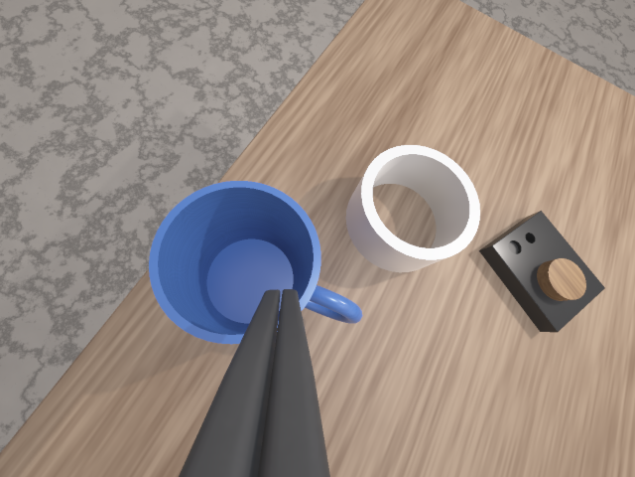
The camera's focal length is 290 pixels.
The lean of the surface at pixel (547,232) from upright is 90°.
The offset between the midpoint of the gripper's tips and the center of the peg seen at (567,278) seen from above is 232 mm.
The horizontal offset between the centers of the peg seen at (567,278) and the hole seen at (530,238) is 40 mm.
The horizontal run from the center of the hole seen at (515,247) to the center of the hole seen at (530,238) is 19 mm.
